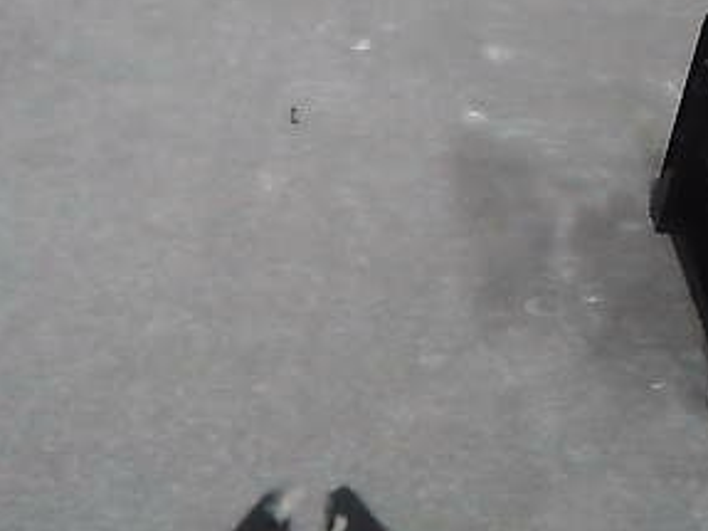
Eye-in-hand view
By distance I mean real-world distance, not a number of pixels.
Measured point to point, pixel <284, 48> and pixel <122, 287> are 21 cm apart.
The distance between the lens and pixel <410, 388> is 32 cm.
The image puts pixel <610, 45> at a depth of 56 cm.
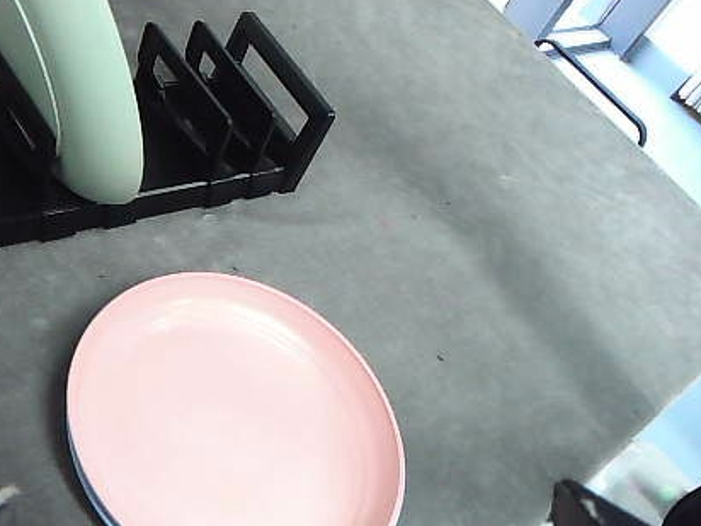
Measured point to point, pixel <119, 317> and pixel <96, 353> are 3 cm apart.
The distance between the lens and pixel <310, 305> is 56 cm.
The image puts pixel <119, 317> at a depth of 43 cm.
